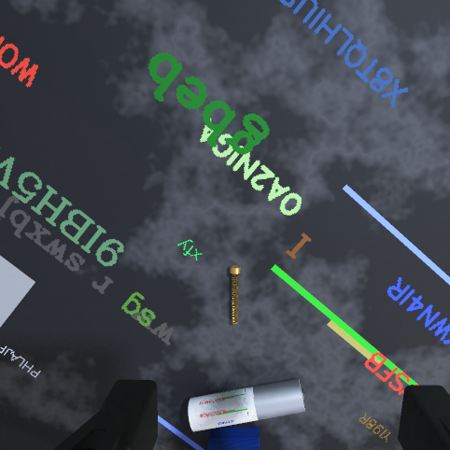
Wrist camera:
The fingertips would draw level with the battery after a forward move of 10.6 cm.
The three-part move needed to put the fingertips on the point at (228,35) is 1.7 cm left, 12.1 cm up and 12.9 cm forward.
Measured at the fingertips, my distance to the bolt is 12.2 cm.
